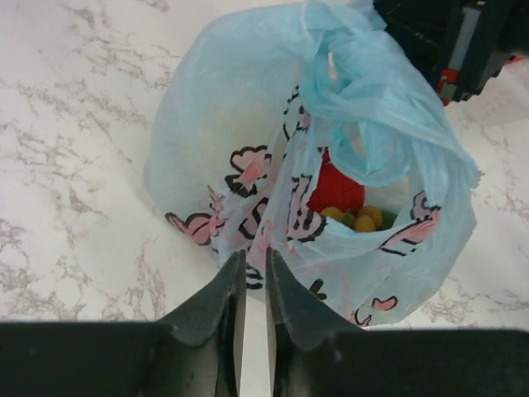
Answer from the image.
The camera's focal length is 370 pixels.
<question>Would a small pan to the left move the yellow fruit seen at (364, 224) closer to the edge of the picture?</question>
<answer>yes</answer>
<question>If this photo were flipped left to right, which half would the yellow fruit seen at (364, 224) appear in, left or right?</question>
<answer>left</answer>
